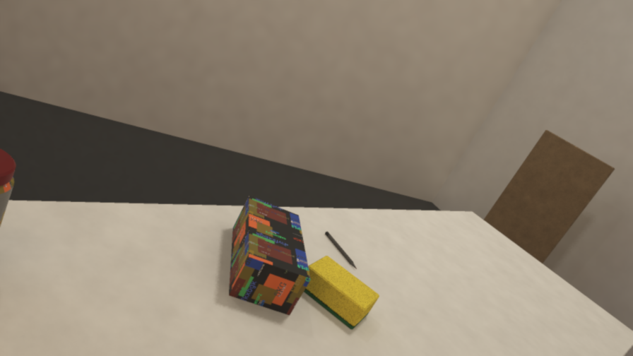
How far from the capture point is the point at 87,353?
47.9 centimetres

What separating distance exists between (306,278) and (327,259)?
133 millimetres

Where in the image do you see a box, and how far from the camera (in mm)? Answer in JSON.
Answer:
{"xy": [268, 257], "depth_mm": 660}

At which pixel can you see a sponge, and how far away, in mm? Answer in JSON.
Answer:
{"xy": [340, 292], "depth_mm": 727}

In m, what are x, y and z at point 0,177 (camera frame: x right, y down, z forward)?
(-0.289, 0.000, 0.461)

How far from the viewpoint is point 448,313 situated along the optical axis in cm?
92.1

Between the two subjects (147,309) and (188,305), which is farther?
(188,305)

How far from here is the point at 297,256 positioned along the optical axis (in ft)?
2.303

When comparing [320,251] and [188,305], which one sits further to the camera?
[320,251]

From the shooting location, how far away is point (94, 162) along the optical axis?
8.322ft

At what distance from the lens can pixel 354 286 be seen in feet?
2.484

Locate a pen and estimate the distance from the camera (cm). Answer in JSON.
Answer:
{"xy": [340, 248], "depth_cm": 92.9}

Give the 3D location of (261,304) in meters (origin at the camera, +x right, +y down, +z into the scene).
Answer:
(-0.073, 0.168, 0.672)

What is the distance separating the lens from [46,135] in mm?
2539

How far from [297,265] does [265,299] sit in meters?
0.061

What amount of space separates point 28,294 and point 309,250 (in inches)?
18.24

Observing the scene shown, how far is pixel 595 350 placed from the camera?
1.111m

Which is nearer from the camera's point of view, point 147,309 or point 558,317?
point 147,309

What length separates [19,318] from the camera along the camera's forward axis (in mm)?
477

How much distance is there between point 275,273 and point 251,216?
0.117 meters
